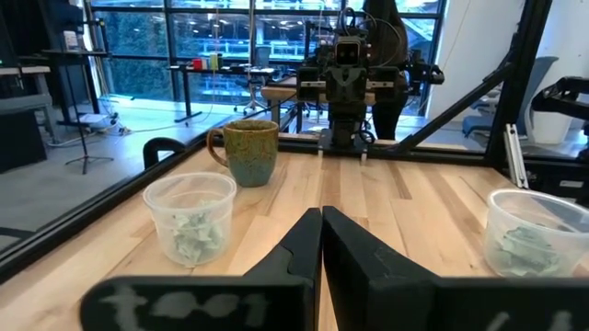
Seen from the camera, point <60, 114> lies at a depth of 3.5 m.
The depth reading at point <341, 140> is 0.8 m.
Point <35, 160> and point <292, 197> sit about 3.3 m from each other.
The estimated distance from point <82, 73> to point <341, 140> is 4.1 m.
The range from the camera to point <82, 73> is 3.6 m.
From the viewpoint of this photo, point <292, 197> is 0.6 m away.
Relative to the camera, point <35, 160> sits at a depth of 2.7 m.
